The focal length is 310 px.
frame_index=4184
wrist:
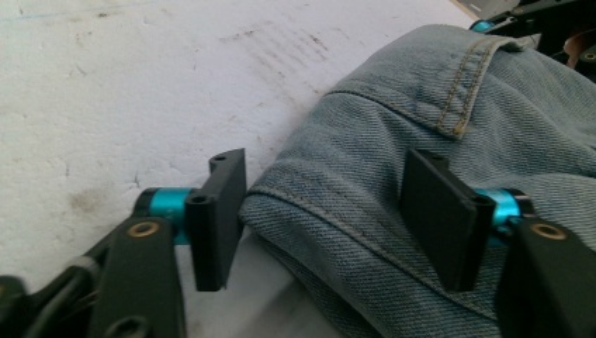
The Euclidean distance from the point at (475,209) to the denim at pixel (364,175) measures 4 centimeters.
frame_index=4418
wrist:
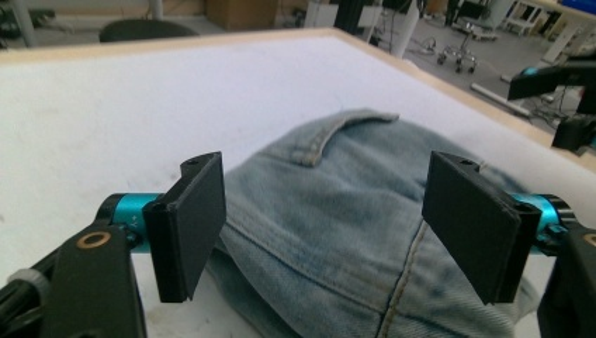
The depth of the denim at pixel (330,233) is 14 centimeters.
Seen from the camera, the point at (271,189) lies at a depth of 16 centimeters.
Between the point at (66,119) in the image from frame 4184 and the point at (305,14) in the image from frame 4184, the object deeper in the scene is the point at (305,14) in the image from frame 4184.
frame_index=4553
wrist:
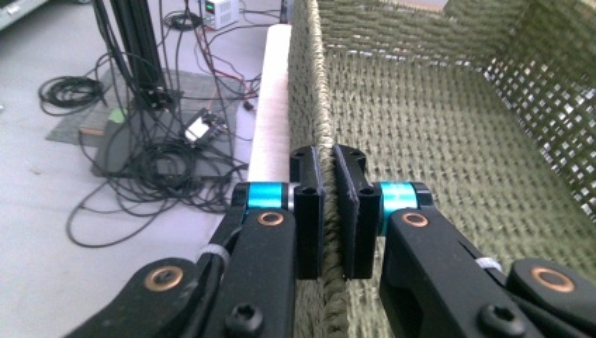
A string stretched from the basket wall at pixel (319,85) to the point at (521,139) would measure 26 centimeters.
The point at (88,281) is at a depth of 78 centimeters.
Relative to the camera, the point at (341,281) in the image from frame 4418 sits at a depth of 13 centimeters.
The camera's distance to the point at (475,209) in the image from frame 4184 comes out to 7 centimeters.
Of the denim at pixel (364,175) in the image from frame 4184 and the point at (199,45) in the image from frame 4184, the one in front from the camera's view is the denim at pixel (364,175) in the image from frame 4184.
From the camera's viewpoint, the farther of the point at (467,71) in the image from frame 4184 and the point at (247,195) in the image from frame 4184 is the point at (467,71) in the image from frame 4184.
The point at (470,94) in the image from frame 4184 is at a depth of 12 centimeters.
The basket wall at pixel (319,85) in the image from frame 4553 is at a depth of 16 centimeters.
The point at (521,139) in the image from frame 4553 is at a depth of 31 centimeters.
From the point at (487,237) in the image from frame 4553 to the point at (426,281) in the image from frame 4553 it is 21 centimeters.
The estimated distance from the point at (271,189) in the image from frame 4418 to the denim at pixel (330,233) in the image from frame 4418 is 4 centimeters.
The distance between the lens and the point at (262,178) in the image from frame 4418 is 17 centimeters.
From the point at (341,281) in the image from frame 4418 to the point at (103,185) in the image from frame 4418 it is 17 centimeters.
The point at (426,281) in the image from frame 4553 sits 6 centimeters from the camera.
